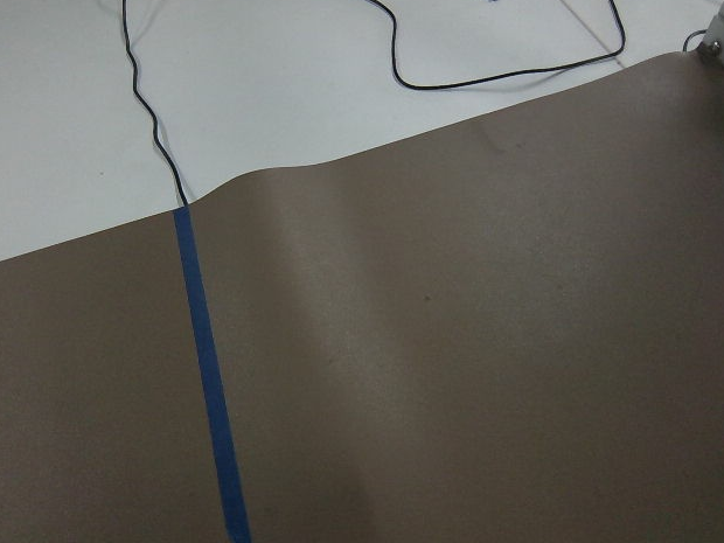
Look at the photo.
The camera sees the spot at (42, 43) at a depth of 0.63 m.
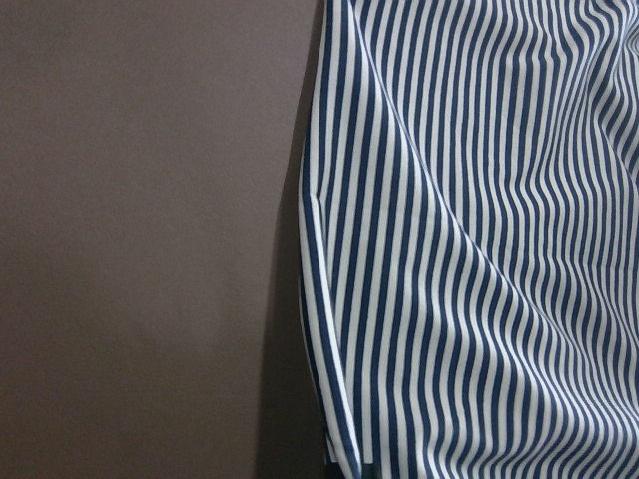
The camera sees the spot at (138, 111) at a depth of 0.16 m.
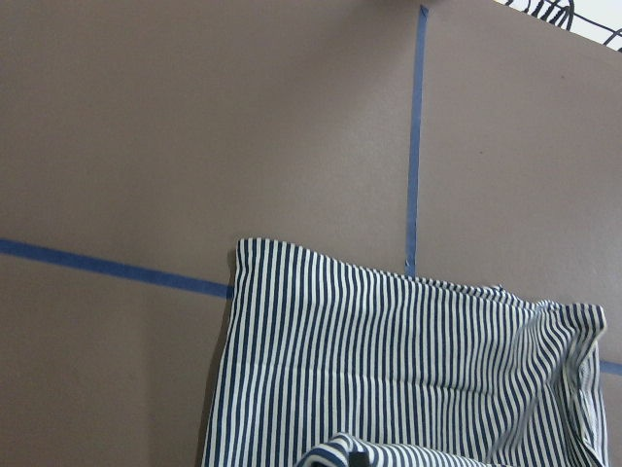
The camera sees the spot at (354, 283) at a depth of 0.36 m.
